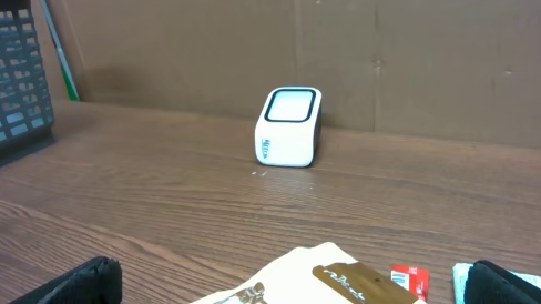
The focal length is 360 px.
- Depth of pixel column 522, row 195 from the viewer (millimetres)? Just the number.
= 419
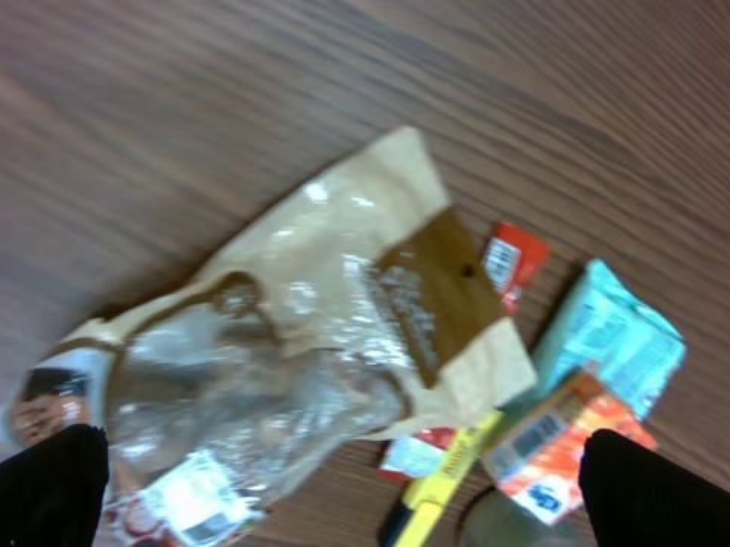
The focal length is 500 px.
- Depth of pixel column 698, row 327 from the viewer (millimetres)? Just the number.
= 311
